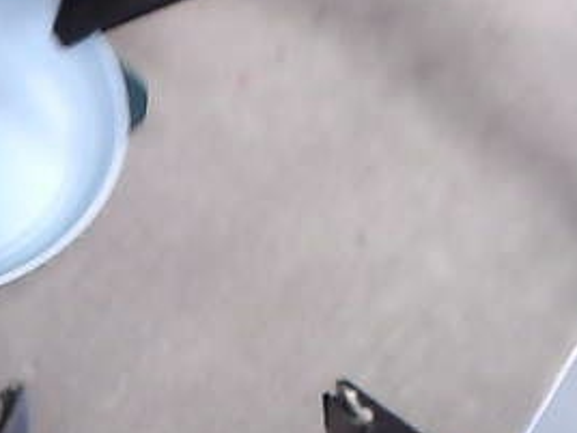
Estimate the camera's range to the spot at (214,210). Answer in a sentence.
I'd say 56.2 centimeters.
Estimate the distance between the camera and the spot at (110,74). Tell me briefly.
Somewhere near 55.7 centimeters.
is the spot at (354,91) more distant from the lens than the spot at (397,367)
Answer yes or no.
Yes.
